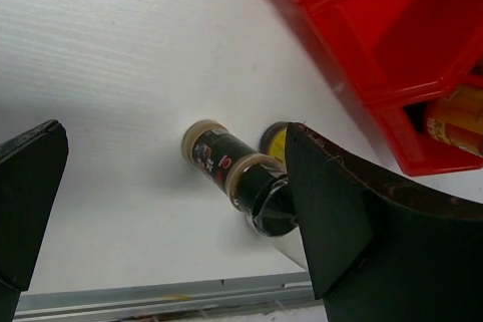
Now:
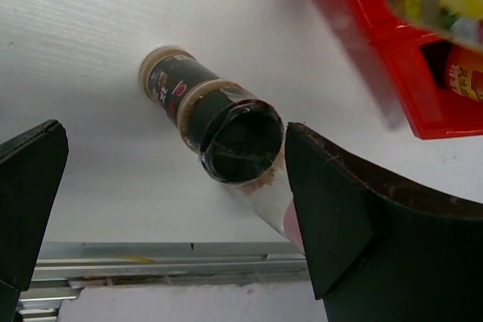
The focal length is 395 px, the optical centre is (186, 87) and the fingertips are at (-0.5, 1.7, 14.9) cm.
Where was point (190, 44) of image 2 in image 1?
[222, 116]
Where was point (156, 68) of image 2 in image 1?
[199, 141]
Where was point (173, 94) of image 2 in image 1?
[220, 166]
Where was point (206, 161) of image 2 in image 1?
[258, 222]
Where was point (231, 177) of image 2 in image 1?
[276, 232]
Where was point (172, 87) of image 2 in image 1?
[218, 160]
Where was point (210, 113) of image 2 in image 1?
[257, 185]
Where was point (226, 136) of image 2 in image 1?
[271, 202]
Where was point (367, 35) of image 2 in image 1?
[361, 100]
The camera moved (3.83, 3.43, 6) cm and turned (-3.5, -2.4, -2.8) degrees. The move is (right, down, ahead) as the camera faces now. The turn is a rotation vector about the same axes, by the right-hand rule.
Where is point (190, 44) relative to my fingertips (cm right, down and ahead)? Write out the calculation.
In image 1: (222, 116)
Lens distortion: small
With the camera's turn undone = (222, 116) rotated by (3.5, 2.4, 2.8) degrees = (238, 94)
Parallax in y = 94 - 44 = 50 px
Pixels from centre = 94 - 87 = 7 px
Depth = (focal length * move down - pixels from centre * move ahead) / parallax = (395 * 3.43 - 7 * 6) / 50 = (1354.85 - 42) / 50 = 1312.85 / 50 = 26.3 cm
Right of the camera = (x - centre x) * depth / focal length = (190 - 186) * 26.3 / 395 = 0.3 cm
Down from the camera = (y - centre y) * depth / focal length = (44 - 87) * 26.3 / 395 = -2.9 cm
From the fingertips = (right, down, depth) - fingertips = (0.3, -2.9, 26.3) - (-0.5, 1.7, 14.9) = (0.8, -4.6, 11.4) cm
Would closing now pinch that exact spot? no
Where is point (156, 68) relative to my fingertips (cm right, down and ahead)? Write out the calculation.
In image 1: (199, 141)
Lens distortion: small
With the camera's turn undone = (199, 141) rotated by (3.5, 2.4, 2.8) degrees = (213, 118)
Parallax in x = 213 - 156 = 57 px
Pixels from centre = 213 - 186 = 27 px
Depth = (focal length * move right - pixels from centre * move ahead) / parallax = (395 * 3.83 - 27 * 6) / 57 = (1512.85 - 162) / 57 = 1350.85 / 57 = 23.7 cm
Right of the camera = (x - centre x) * depth / focal length = (156 - 186) * 23.7 / 395 = -1.8 cm
Down from the camera = (y - centre y) * depth / focal length = (68 - 87) * 23.7 / 395 = -1.1 cm
From the fingertips = (right, down, depth) - fingertips = (-1.8, -1.1, 23.7) - (-0.5, 1.7, 14.9) = (-1.3, -2.8, 8.8) cm
Would closing now pinch that exact spot? no
